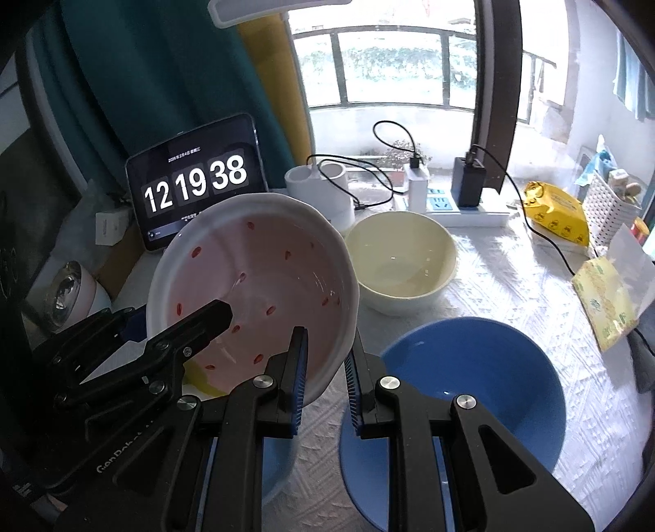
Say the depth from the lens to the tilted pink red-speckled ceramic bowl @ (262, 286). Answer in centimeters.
16.8 cm.
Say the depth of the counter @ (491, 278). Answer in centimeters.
27.1 cm.
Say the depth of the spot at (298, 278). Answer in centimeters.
16.1 cm.
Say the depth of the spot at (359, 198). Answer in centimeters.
39.6 cm.
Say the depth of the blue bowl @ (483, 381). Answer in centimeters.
16.4 cm.
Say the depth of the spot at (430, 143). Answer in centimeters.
157.9 cm.
